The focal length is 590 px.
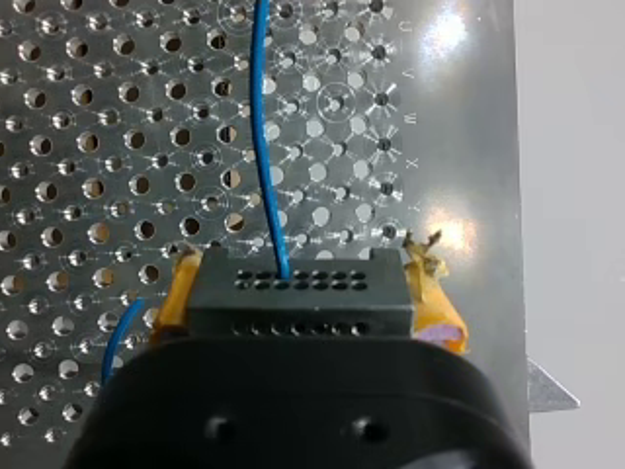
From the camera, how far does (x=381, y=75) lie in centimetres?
27.9

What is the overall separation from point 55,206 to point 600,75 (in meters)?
0.268

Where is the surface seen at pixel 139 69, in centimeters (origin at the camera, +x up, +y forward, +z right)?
(7.3, 26.1, -7.6)

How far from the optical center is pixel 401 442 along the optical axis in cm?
7.1

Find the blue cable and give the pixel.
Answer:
(262, 147)

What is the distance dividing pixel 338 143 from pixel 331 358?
20.7 centimetres

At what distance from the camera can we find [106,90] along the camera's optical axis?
261 mm

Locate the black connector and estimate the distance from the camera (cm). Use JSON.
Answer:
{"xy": [291, 288], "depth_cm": 11.0}

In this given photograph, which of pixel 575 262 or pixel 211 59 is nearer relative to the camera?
pixel 211 59

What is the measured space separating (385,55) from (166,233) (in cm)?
13.2

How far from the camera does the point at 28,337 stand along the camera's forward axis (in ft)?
0.891

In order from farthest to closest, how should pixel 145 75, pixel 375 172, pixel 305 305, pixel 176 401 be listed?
pixel 375 172, pixel 145 75, pixel 305 305, pixel 176 401

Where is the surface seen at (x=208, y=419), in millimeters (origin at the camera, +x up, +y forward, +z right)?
(-23, 73, -13)

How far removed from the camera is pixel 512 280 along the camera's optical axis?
29.3 cm

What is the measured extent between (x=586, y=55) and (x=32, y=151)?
26.6cm

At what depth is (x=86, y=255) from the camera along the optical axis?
268mm

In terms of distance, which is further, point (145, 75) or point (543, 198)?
point (543, 198)

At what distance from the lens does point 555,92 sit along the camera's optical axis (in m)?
0.295

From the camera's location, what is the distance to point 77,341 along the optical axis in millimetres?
277
